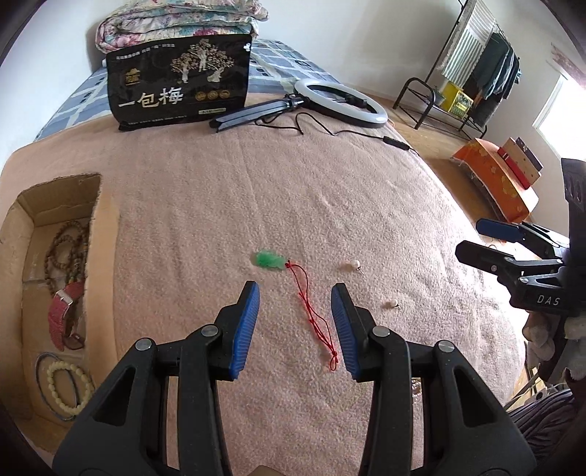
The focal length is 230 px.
Estimate how far the surface at (453, 271) lies from the surface at (171, 157) in the physical scene. Use cm.
=> Around 44.4 cm.
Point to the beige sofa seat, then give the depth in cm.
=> Beige sofa seat not found.
Tell me the distance from the viewpoint to the surface at (416, 228). Use cm.
=> Around 30.2 cm.
Find a pink blanket. Give the pixel, then the depth in cm.
=> (330, 183), 30.8 cm
